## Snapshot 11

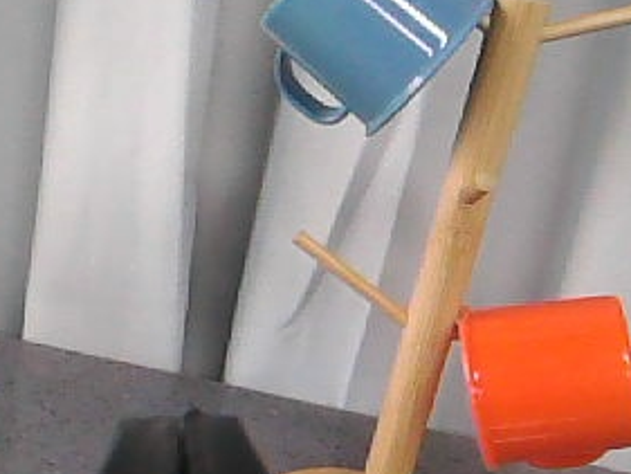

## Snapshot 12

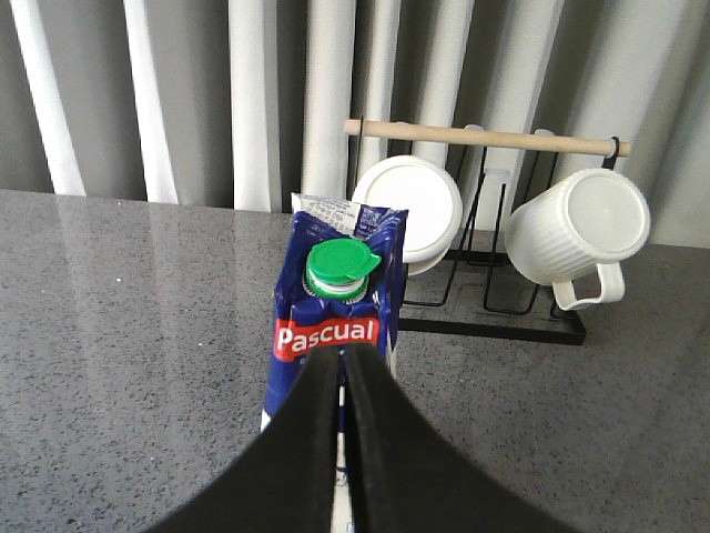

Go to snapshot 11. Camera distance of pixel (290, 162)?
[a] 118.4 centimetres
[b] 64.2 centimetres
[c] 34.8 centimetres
b
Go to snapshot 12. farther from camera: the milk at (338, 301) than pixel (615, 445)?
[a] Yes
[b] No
b
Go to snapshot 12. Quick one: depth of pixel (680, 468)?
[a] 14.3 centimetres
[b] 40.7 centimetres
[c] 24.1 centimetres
b
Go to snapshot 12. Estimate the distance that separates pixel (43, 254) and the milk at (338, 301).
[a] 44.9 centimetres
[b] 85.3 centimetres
a
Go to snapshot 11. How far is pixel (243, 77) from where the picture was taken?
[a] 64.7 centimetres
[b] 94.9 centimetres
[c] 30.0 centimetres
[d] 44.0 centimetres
a
